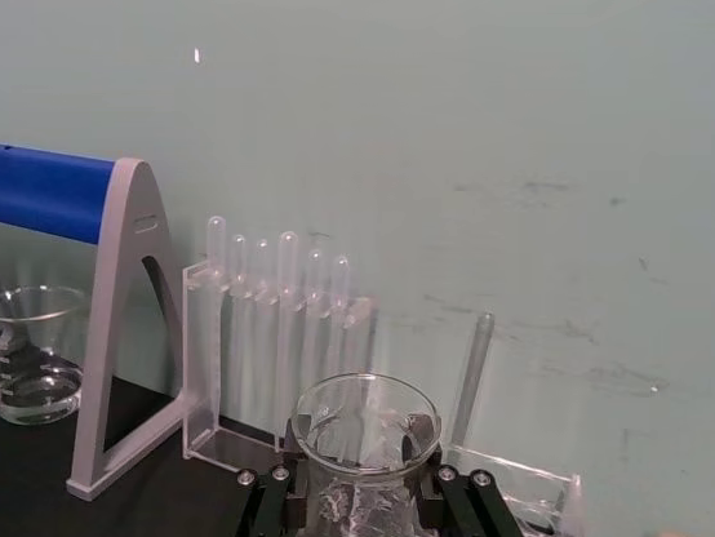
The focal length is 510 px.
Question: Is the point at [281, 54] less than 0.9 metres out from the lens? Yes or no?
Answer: Yes

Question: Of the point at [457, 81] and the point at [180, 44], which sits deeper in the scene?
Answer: The point at [180, 44] is further.

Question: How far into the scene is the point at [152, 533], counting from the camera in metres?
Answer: It's roughly 0.381 metres from the lens.

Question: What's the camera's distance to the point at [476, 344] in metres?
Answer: Roughly 0.413 metres from the viewpoint.

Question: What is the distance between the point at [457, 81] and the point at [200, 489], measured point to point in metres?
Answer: Straight line: 0.389 metres.

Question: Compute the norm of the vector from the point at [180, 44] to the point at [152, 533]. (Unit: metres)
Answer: I get 0.409 metres.

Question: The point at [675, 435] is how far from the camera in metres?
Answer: 0.375 metres from the camera.

